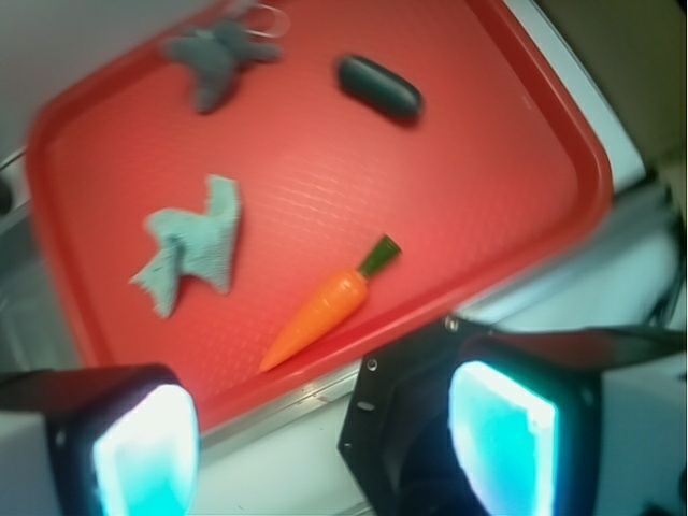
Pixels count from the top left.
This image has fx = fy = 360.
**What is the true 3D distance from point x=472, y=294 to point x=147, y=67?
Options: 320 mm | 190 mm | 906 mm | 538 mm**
320 mm

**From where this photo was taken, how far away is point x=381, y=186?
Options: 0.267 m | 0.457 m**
0.267 m

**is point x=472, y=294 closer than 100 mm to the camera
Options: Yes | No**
No

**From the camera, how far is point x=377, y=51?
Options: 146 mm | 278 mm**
278 mm

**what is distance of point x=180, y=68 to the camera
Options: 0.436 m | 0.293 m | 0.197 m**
0.293 m

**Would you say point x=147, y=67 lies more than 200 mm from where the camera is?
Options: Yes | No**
Yes

